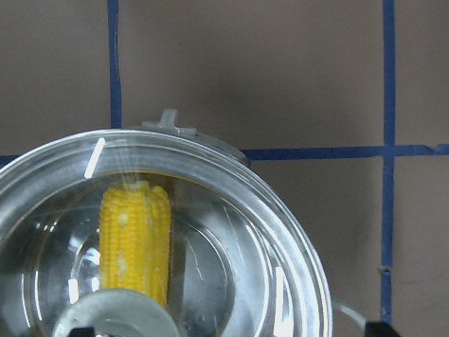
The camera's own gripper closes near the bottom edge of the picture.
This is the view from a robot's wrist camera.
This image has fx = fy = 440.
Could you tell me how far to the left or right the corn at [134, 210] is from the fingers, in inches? 2.2 inches left or so.
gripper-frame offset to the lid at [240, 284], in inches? Shift 1.0 inches right, 2.1 inches down and 7.9 inches forward.
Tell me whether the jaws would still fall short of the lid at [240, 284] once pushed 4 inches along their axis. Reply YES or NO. YES.
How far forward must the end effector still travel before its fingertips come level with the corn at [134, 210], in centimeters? It's 14.7 centimeters.
